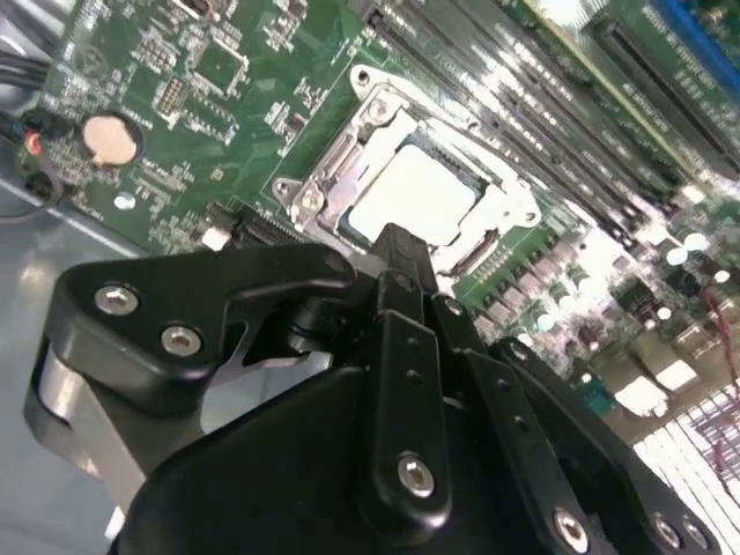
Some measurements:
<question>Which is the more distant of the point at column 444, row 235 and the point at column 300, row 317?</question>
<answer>the point at column 444, row 235</answer>
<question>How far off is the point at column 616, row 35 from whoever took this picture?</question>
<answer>0.163 metres</answer>
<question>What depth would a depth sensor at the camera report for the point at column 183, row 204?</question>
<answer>0.204 metres</answer>
